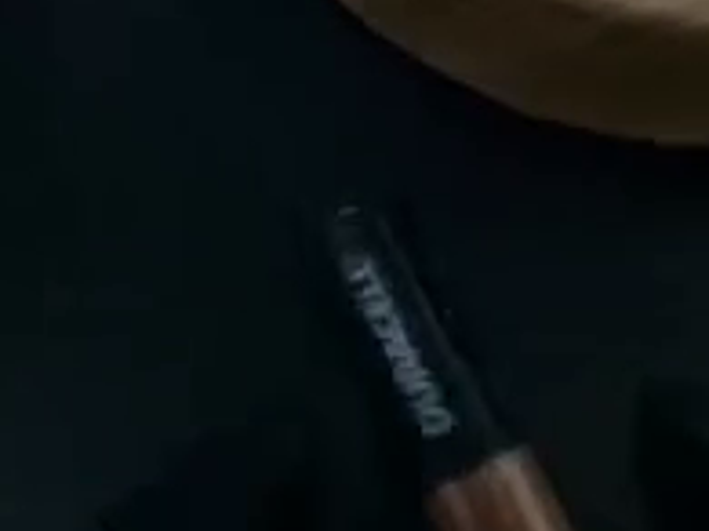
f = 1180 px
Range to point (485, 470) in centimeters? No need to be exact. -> 13 cm
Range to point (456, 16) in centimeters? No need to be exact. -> 14 cm
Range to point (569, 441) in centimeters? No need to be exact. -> 15 cm
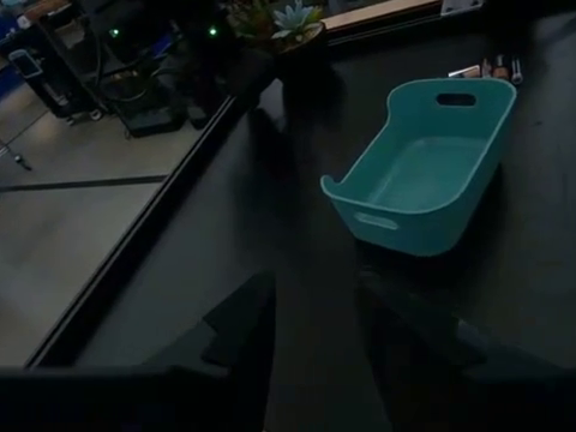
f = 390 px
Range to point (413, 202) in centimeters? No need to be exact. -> 32 cm
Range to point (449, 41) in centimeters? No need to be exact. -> 50 cm
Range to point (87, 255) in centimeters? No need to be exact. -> 203 cm
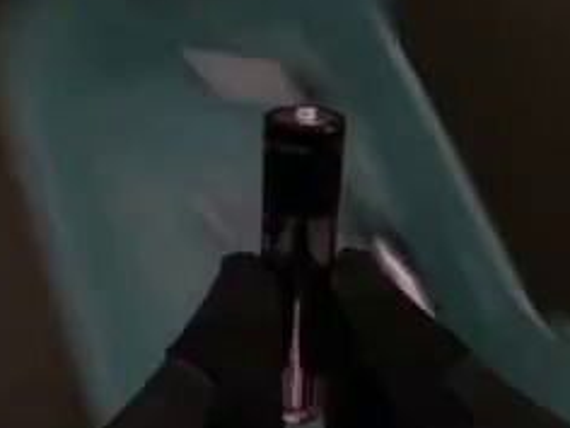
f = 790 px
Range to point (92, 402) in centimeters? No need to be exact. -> 22 cm
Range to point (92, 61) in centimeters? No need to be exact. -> 22 cm
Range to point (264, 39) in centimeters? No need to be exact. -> 24 cm
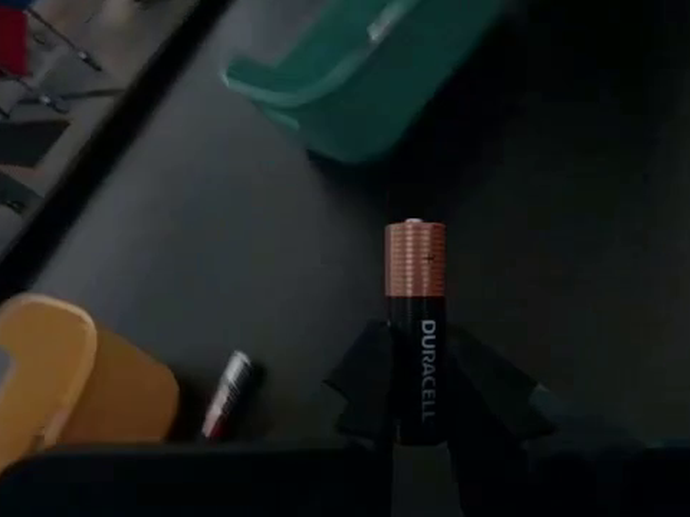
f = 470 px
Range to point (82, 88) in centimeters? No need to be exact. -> 333 cm
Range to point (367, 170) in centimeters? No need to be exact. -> 25 cm
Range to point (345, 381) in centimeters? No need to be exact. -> 7 cm
